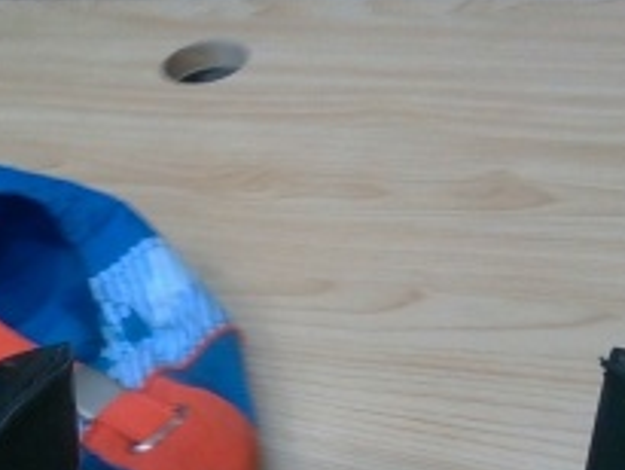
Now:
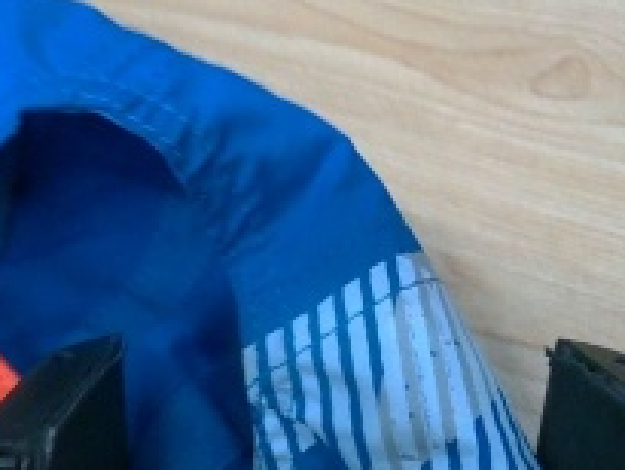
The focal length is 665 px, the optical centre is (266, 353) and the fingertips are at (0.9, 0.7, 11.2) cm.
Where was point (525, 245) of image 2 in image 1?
[240, 254]
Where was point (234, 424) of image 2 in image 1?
[89, 323]
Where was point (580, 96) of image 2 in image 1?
[265, 188]
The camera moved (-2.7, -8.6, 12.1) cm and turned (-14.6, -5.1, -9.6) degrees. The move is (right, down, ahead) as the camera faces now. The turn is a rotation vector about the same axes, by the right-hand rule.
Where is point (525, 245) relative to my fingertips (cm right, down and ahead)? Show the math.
In image 1: (240, 254)
Lens distortion: small
With the camera's turn undone = (240, 254) rotated by (14.6, 5.1, 9.6) degrees = (333, 72)
Shift in x = 333 - 525 = -192 px
Pixels from centre = 333 - 266 = 67 px
Depth = (focal length * move right - pixels from centre * move ahead) / shift = (665 * (-2.7) - 67 * 12.1) / (-192) = (-1795.5 - 810.7) / (-192) = -2606.2 / (-192) = 13.6 cm
Right of the camera = (x - centre x) * depth / focal length = (525 - 266) * 13.6 / 665 = 5.3 cm
Down from the camera = (y - centre y) * depth / focal length = (245 - 353) * 13.6 / 665 = -2.2 cm
From the fingertips = (right, down, depth) - fingertips = (5.3, -2.2, 13.6) - (0.9, 0.7, 11.2) = (4.4, -2.9, 2.4) cm
Between the fingers? no
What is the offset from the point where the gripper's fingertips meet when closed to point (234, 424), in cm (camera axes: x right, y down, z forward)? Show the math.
In image 1: (89, 323)
Lens distortion: small
With the camera's turn undone = (89, 323) rotated by (14.6, 5.1, 9.6) degrees = (166, 125)
Shift in y = 125 - 424 = -299 px
Pixels from centre = 125 - 353 = -228 px
Depth = (focal length * move down - pixels from centre * move ahead) / shift = (665 * (-8.6) - (-228) * 12.1) / (-299) = (-5719 - (-2758.8)) / (-299) = -2960.2 / (-299) = 9.9 cm
Right of the camera = (x - centre x) * depth / focal length = (234 - 266) * 9.9 / 665 = -0.5 cm
Down from the camera = (y - centre y) * depth / focal length = (424 - 353) * 9.9 / 665 = 1.1 cm
From the fingertips = (right, down, depth) - fingertips = (-0.5, 1.1, 9.9) - (0.9, 0.7, 11.2) = (-1.4, 0.4, -1.3) cm
Between the fingers? yes
